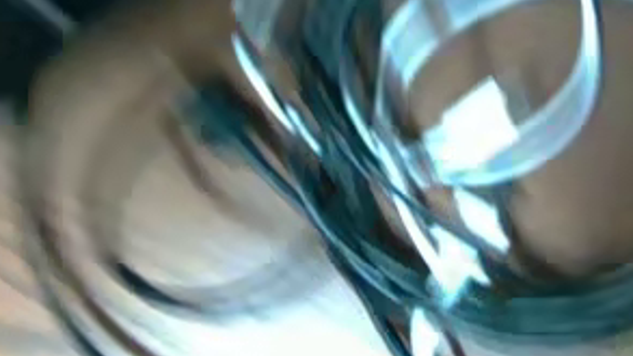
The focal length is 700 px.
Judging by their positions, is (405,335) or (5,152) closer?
(405,335)

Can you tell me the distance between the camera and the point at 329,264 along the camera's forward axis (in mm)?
212

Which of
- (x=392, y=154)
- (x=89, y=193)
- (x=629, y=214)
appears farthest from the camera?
(x=89, y=193)

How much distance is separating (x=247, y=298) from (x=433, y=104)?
8.2 centimetres

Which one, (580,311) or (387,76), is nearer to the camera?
(580,311)

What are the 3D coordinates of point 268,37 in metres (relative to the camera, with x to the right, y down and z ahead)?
(-0.015, -0.044, 0.227)

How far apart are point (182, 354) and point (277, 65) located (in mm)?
97

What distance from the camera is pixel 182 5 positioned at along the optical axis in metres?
0.238

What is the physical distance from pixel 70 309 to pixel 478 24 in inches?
6.34

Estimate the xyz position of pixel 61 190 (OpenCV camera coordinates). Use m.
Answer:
(-0.087, 0.005, 0.243)

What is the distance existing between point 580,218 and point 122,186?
14.5cm

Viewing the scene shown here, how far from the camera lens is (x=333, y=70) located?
0.720 feet

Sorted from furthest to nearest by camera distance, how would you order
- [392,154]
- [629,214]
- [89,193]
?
[89,193]
[392,154]
[629,214]

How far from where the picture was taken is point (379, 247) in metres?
0.209

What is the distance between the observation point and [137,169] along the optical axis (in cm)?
23.5

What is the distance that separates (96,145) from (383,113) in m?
0.099

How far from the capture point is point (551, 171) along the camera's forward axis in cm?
19.7

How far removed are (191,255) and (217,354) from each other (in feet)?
0.108

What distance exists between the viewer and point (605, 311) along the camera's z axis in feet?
0.617

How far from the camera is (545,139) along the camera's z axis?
199 millimetres

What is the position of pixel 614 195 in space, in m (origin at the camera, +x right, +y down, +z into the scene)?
(0.082, 0.005, 0.191)

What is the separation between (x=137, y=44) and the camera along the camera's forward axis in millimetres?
241
